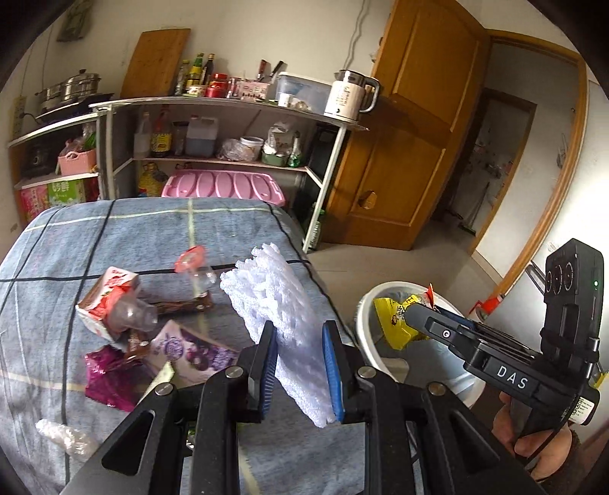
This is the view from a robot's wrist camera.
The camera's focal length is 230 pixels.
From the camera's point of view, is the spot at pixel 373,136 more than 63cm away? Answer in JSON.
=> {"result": true}
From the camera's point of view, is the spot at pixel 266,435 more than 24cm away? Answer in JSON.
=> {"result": false}
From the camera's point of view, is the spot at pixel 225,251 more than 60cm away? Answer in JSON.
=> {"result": false}
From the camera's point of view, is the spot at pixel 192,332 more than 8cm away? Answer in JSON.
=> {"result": true}
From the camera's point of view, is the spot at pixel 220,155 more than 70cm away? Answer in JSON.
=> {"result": true}
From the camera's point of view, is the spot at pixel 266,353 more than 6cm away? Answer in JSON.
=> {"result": true}
